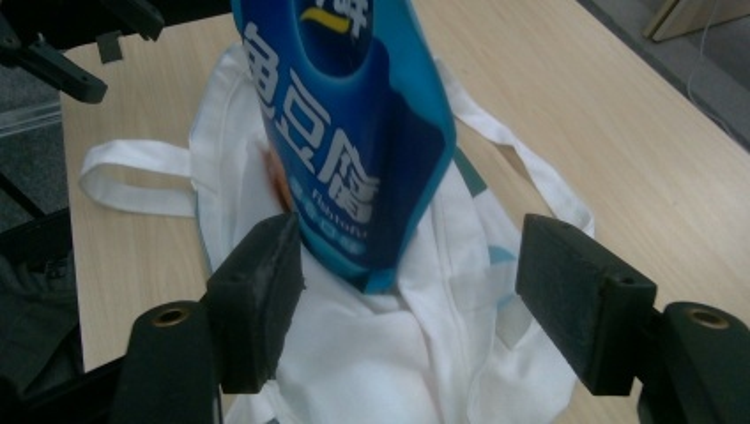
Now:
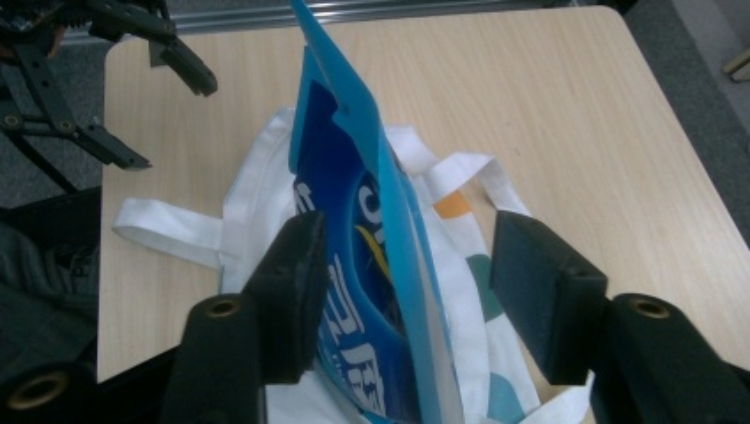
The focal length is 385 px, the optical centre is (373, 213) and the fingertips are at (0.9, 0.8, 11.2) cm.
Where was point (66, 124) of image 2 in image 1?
[9, 39]
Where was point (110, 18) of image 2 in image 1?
out of view
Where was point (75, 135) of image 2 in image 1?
[20, 55]
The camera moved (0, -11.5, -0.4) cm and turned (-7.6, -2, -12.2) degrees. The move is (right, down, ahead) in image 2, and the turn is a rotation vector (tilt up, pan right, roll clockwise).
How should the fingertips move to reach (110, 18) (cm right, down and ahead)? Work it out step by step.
In image 1: out of view, so can't triangulate
Estimated depth ≈ 23.1 cm
Right of the camera ≈ -15.9 cm
Down from the camera ≈ -11.8 cm
Offset = (right, down, depth) - fingertips = (-15.9, -11.8, 23.1) - (0.9, 0.8, 11.2) = (-16.8, -12.6, 11.9) cm
Would closing now pinch that exact spot? no
